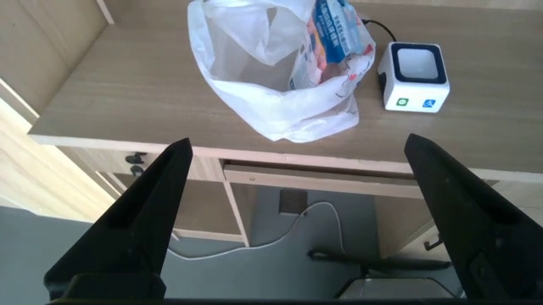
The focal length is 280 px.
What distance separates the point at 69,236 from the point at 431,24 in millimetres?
1448

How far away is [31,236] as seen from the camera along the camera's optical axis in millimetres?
1135

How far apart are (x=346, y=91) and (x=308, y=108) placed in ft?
0.292

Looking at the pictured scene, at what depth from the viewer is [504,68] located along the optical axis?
568 mm

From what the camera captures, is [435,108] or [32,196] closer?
[435,108]

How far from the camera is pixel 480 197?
8.8 centimetres

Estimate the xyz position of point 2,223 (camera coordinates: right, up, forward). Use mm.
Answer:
(-1153, -269, 1172)

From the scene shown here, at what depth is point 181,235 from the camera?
1060 mm

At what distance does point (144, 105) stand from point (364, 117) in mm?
394

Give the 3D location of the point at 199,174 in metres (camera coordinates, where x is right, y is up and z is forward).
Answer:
(-0.149, -0.032, 0.565)

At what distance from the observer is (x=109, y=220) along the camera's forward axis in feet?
0.270

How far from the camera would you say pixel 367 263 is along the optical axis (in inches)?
40.71

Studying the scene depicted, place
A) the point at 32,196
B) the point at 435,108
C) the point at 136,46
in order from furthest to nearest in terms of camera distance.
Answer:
the point at 32,196
the point at 136,46
the point at 435,108

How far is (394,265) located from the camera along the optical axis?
103.4cm

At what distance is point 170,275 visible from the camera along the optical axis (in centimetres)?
102.2

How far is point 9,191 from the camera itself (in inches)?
34.67

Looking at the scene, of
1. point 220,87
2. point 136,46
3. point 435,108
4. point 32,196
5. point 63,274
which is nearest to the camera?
point 63,274

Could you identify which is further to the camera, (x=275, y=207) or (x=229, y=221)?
(x=275, y=207)

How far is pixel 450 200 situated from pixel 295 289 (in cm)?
99.6

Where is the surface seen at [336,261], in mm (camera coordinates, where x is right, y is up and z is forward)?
(234, -379, 1038)

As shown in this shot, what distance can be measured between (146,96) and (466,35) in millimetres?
703

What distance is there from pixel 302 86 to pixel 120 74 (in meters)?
0.366

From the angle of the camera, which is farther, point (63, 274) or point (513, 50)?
point (513, 50)
